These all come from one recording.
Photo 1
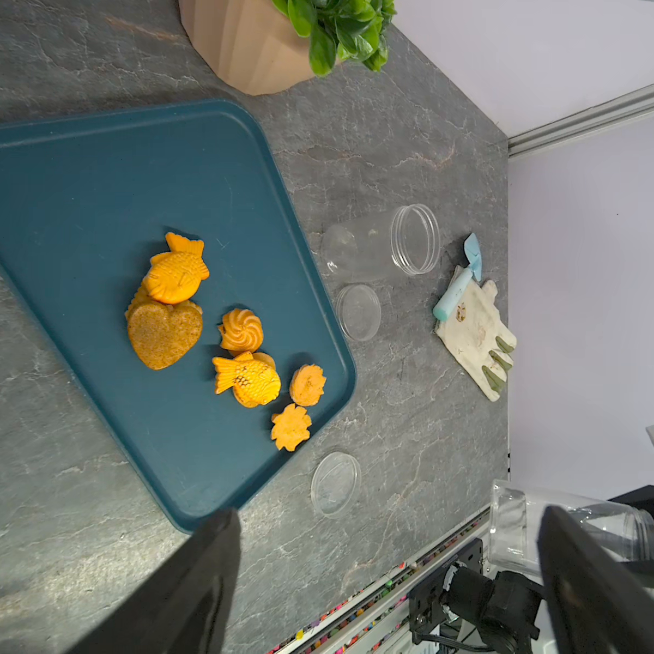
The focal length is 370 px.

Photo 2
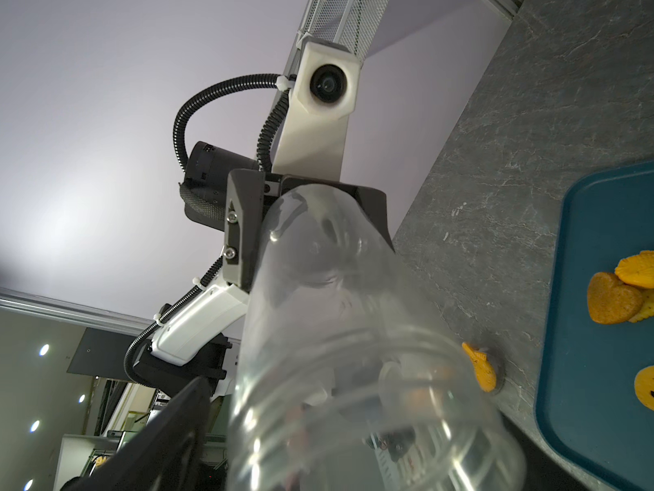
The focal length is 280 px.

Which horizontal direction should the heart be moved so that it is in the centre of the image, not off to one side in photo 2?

Left

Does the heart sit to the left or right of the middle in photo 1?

Left

